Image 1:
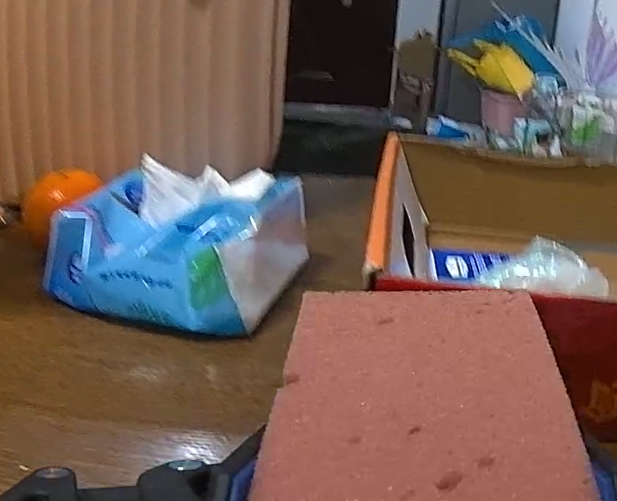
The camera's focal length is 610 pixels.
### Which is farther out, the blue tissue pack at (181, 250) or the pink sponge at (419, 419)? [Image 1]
The blue tissue pack.

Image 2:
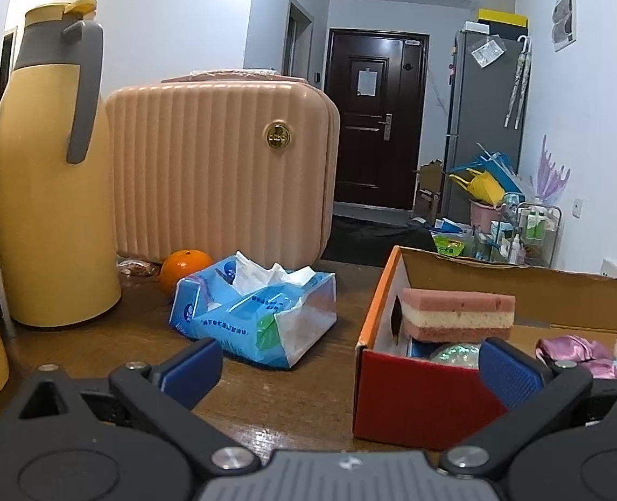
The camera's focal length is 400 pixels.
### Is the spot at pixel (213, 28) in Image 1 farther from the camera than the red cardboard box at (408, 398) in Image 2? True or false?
True.

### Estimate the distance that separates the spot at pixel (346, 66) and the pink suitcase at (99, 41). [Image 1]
~4419 mm.

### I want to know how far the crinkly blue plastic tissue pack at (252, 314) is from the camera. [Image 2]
~324 mm.

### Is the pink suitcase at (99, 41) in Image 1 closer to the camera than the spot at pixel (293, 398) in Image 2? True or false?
False.

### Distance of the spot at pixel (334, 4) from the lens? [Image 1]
~4423 mm.

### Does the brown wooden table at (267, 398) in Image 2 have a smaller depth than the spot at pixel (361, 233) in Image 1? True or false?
True.

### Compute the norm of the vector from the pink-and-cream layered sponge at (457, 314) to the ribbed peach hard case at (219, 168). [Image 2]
~302 mm.

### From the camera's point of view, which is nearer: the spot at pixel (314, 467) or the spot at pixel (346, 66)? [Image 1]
The spot at pixel (314, 467).

